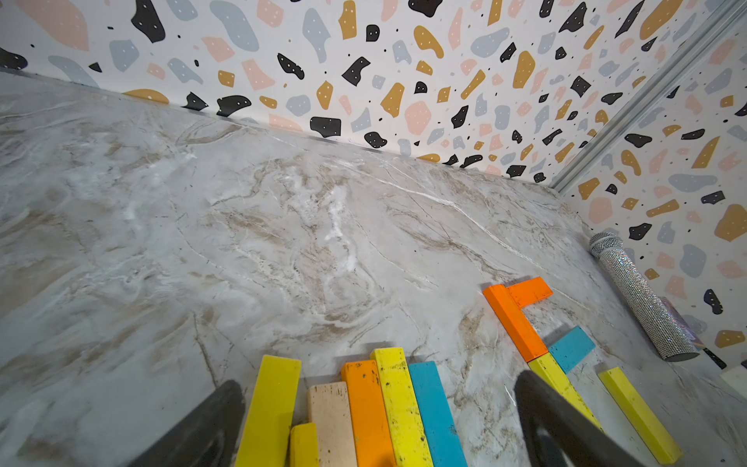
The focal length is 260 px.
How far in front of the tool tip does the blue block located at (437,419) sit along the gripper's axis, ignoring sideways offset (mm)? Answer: 68 mm.
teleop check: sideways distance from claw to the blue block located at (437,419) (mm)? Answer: 56 mm right.
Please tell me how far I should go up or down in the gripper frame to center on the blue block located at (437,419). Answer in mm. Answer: 130 mm down.
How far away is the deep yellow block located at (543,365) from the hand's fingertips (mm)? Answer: 287 mm.
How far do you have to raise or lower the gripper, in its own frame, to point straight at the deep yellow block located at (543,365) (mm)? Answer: 158 mm down.
